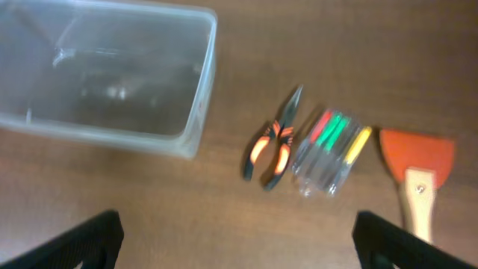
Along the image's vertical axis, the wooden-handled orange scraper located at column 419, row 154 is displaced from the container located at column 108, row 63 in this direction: down.
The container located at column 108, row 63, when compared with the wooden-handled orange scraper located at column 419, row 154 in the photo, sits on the left.
